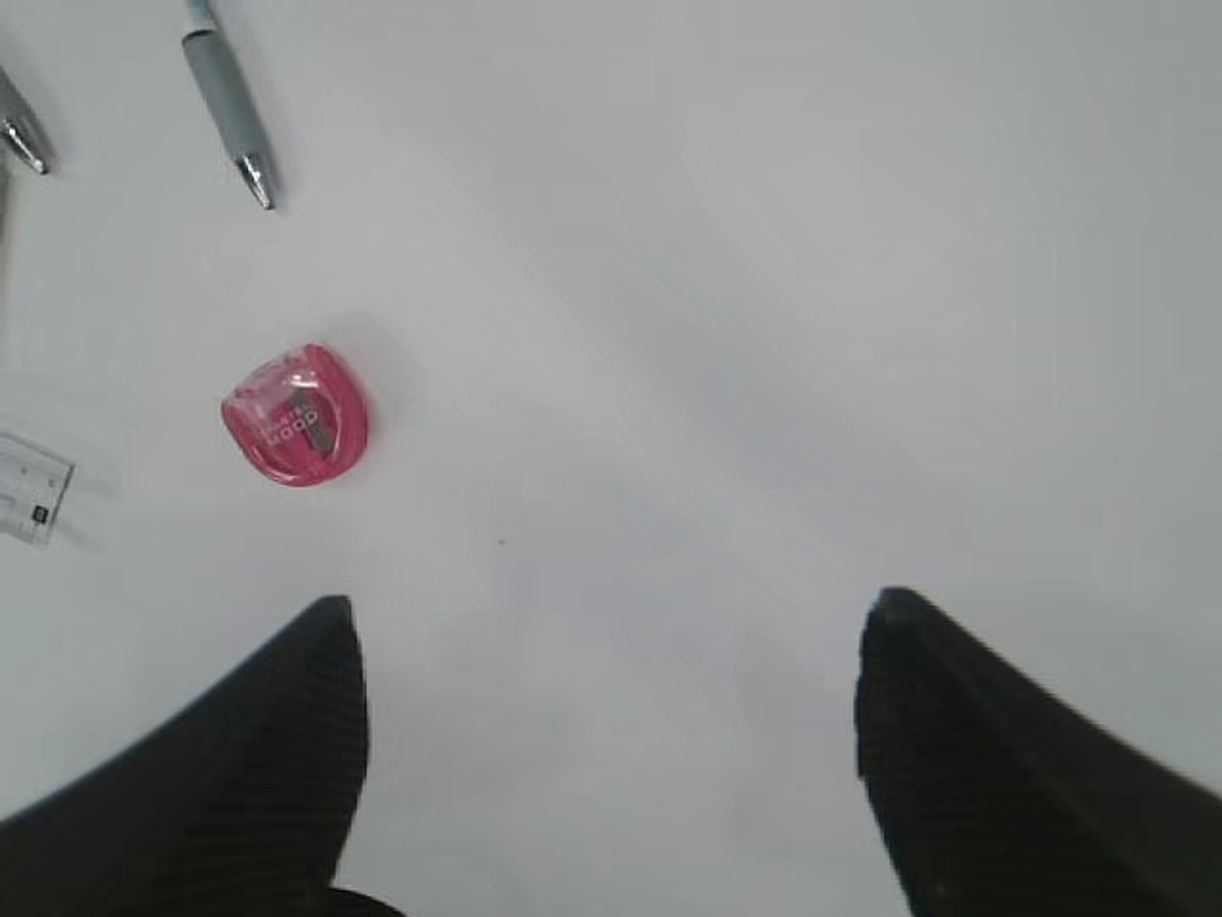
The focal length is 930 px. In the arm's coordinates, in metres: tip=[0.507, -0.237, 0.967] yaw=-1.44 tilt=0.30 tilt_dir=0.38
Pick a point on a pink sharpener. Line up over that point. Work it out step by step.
Pink sharpener: pixel (298, 415)
Where the gripper would land: (638, 425)
Error right in the image ≈ -0.103 m
Error up in the image ≈ 0.005 m
Image right, in the arm's axes = (cos(yaw), sin(yaw)) = (cos(-1.44), sin(-1.44)) = (0.130, -0.991)
Image up, in the arm's axes = (-sin(yaw), cos(yaw)) = (0.991, 0.130)
Move = error right · image right + error up · image up = -0.103 · (0.130, -0.991) + 0.005 · (0.991, 0.130) = (-0.008, 0.103) m
Target = tip + move = (0.507, -0.237) + (-0.008, 0.103) = (0.499, -0.134) m
Length of the move = √((-0.008)² + 0.103²) = 0.103 m
Lined up before the move (within 0.02 m)? 0.103 ≥ 0.02, so no
